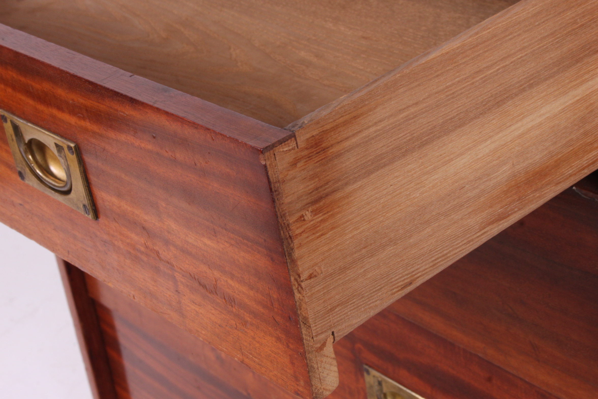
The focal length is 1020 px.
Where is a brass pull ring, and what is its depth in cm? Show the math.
Location: (45, 161)
Opposite edges: (11, 121), (70, 191)
Size in pixels = √((70 − 11)² + (191 − 121)²) = 92 px
Actual size ≈ 6.5 cm
Distance = focal length × actual size / size in pixels = 1020 × 6.5 / 92 = 72.1 cm
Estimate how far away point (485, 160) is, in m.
0.629
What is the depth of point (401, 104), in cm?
58.0
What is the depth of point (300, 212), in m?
0.556
